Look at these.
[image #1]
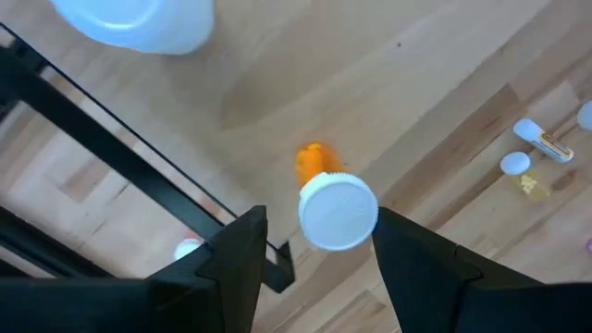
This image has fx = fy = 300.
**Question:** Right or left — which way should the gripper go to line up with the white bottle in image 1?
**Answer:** right

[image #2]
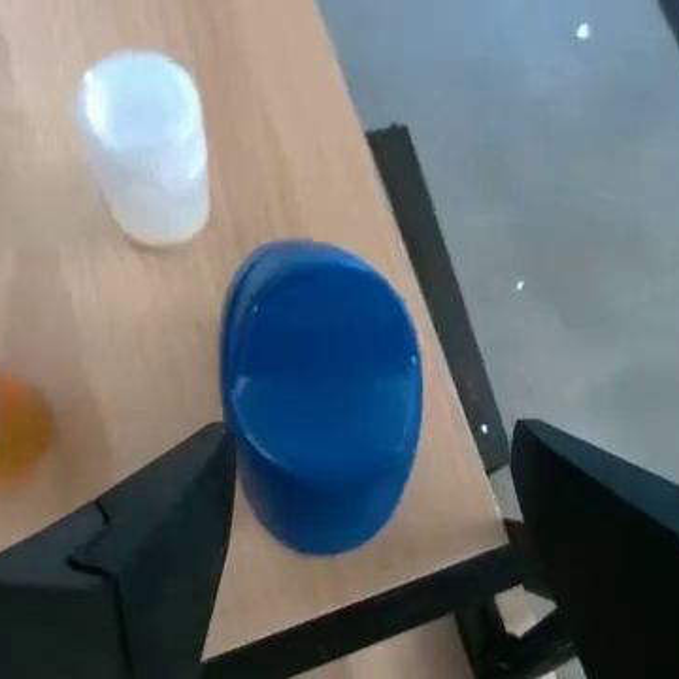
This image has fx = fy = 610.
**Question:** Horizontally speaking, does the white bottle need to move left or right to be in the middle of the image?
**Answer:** right

